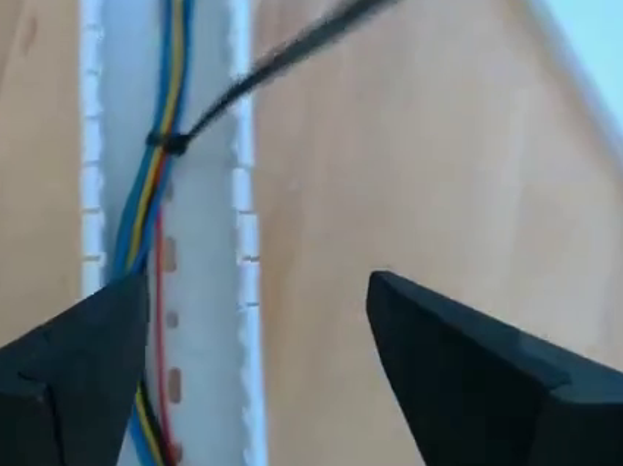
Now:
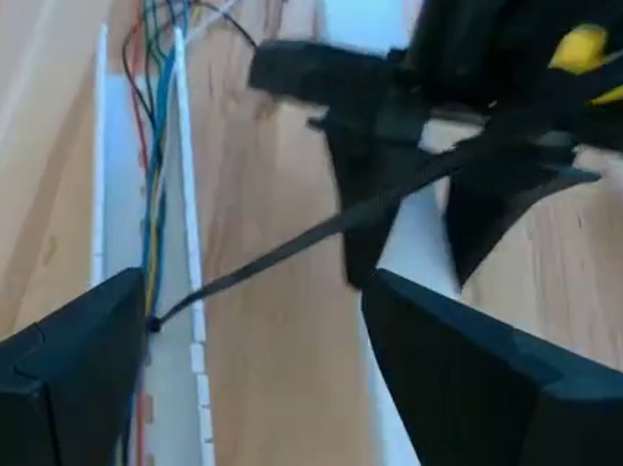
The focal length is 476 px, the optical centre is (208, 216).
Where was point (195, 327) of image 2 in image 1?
[238, 144]
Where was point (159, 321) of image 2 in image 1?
[184, 138]
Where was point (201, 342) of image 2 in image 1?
[246, 166]
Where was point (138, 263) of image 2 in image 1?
[156, 53]
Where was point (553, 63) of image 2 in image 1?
out of view
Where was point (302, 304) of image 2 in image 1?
[387, 123]
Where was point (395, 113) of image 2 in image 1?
moved
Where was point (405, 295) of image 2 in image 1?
on the gripper
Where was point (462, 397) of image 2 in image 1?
on the gripper
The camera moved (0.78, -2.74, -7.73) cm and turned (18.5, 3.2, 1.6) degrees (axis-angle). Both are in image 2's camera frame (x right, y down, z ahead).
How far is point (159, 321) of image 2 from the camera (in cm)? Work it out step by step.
Same point in image 1: (184, 138)
Lens distortion: small
With the camera's turn undone = (184, 138) rotated by (-18.5, -3.2, -1.6) degrees = (157, 294)
Disparity in y = 294 - 321 = -27 px
Pixels from centre = 294 - 216 = 78 px
Depth = (focal length × move down - pixels from centre × move ahead) / disparity = (476 × (-2.74) - 78 × (-7.73)) / (-27) = (-1304.24 - (-602.94)) / (-27) = -701.3 / (-27) = 26.0 cm
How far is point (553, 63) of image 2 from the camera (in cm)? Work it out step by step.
Same point in image 1: out of view, so can't triangulate
Depth ≈ 15.9 cm
